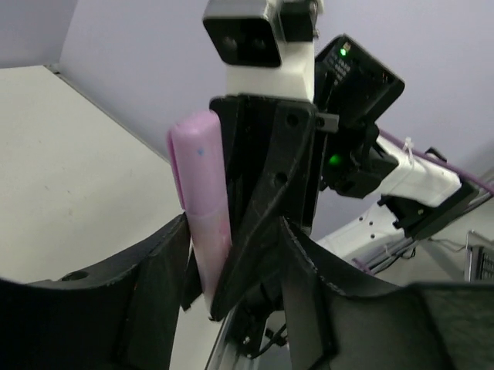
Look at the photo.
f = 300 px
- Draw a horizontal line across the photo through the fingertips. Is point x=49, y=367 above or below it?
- Below
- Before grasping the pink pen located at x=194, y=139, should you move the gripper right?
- No
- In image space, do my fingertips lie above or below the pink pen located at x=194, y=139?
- Below
